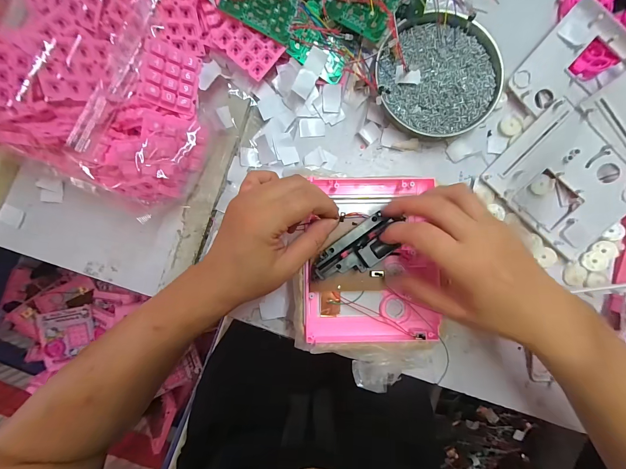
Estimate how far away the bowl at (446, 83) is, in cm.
31.2
